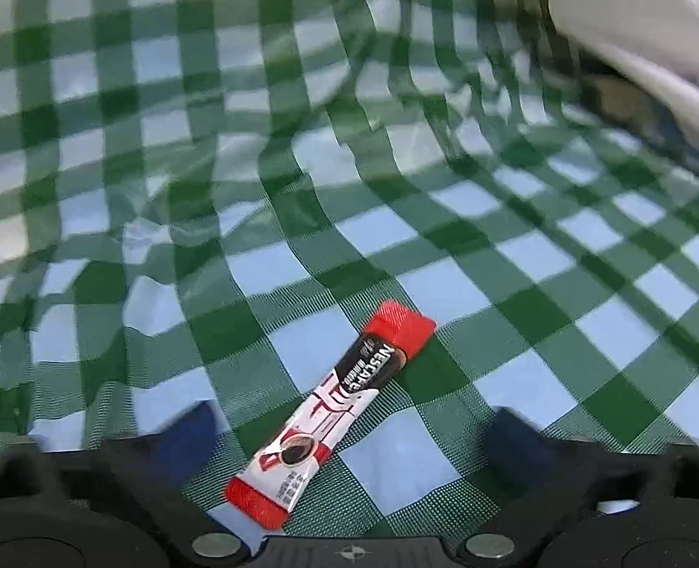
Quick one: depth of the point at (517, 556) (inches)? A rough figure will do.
2 inches

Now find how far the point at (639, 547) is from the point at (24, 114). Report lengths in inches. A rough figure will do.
14 inches

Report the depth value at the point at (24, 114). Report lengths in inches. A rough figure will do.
10 inches

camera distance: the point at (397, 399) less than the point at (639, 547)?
nope

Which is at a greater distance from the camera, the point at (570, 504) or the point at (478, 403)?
the point at (478, 403)

